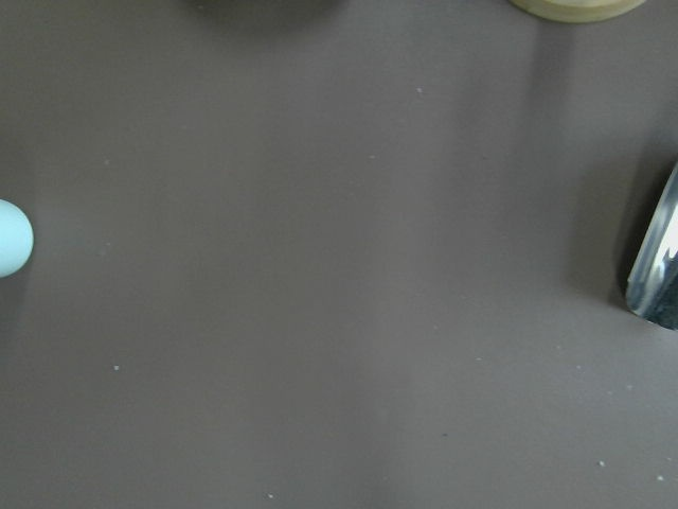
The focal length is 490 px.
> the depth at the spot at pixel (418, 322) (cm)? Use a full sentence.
The camera is separated from the spot at pixel (418, 322) by 34.0 centimetres.
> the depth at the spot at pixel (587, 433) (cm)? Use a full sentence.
The camera is separated from the spot at pixel (587, 433) by 33.1 centimetres.
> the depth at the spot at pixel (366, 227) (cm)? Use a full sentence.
The camera is separated from the spot at pixel (366, 227) by 34.3 centimetres.
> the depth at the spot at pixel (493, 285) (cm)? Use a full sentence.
The camera is separated from the spot at pixel (493, 285) by 33.6 centimetres.
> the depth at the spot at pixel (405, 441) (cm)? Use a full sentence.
The camera is separated from the spot at pixel (405, 441) by 34.1 centimetres.
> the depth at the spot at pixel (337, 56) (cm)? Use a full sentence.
The camera is separated from the spot at pixel (337, 56) by 34.5 centimetres.
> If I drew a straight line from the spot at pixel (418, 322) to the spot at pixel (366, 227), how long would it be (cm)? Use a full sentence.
Going straight from the spot at pixel (418, 322) to the spot at pixel (366, 227) covers 7.6 centimetres.
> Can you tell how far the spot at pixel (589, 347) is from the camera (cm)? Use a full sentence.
In camera coordinates, the spot at pixel (589, 347) has a depth of 33.1 centimetres.
